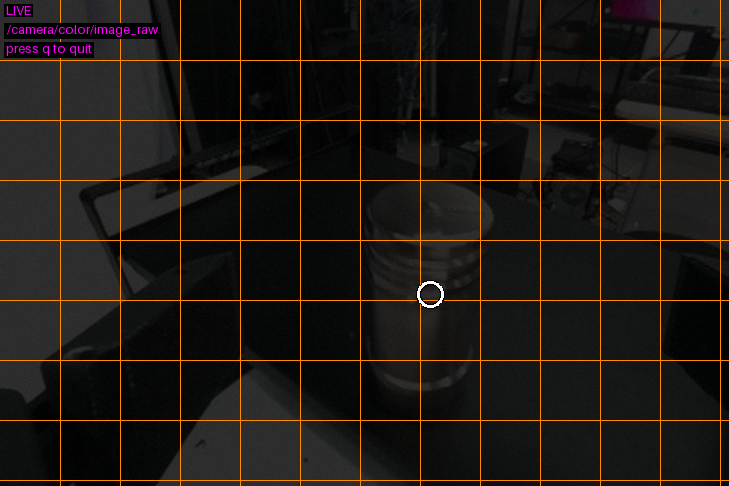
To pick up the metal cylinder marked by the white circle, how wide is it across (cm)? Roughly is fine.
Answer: ~3 centimeters.
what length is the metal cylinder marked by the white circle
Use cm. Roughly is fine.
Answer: ~9 centimeters.
